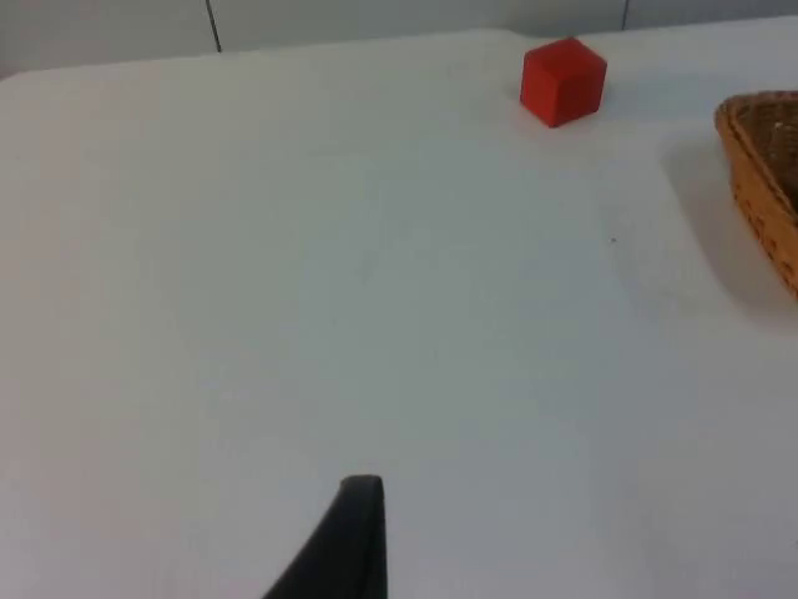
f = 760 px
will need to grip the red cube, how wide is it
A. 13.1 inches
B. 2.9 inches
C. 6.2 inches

B

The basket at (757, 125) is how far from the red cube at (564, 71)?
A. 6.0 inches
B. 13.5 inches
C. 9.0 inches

A

